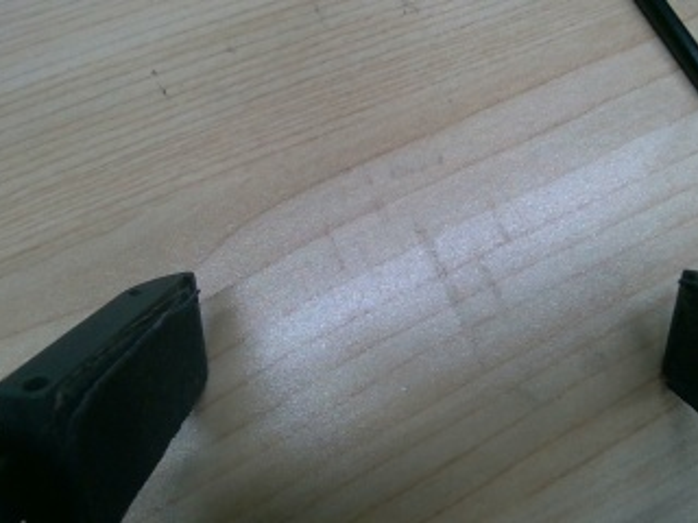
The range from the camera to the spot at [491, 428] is 91 millimeters.
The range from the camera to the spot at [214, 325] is 101 millimeters.
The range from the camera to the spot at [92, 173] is 111 millimeters.
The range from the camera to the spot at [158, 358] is 73 millimeters.
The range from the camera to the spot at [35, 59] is 120 millimeters.
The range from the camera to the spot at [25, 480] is 57 millimeters.
